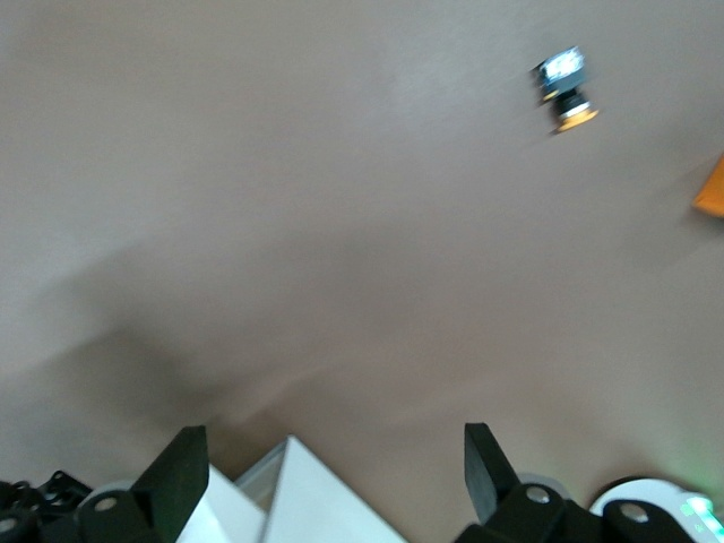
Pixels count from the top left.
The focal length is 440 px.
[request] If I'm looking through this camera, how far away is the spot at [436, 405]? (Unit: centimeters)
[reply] 58.7 centimeters
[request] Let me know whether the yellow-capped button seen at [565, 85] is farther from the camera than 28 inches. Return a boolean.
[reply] False
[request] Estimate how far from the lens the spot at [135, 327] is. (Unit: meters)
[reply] 0.562 meters
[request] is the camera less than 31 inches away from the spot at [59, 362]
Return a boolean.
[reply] True
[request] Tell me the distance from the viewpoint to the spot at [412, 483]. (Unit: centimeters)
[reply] 61.8 centimeters
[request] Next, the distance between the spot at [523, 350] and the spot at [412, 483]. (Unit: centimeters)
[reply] 24.8 centimeters
